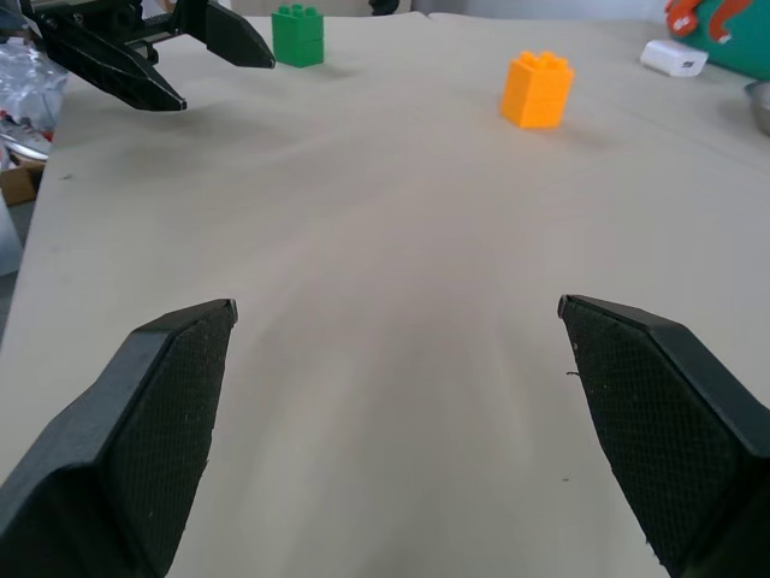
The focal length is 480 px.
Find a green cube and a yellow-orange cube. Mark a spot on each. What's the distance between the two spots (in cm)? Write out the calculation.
Green cube: pixel (297, 35), depth ~ 39.2 cm
Yellow-orange cube: pixel (538, 88), depth ~ 31.3 cm
Difference in the image plane ~ 19.1 cm
Depth difference = 39.2 - 31.3 = 7.9 cm
Total distance = sqrt(difference in the image plane**2 + depth difference**2) = sqrt(19.1**2 + 7.9**2) = 20.7 cm
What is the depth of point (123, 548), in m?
0.060
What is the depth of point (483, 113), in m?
0.342
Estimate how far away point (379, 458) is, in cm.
12.4
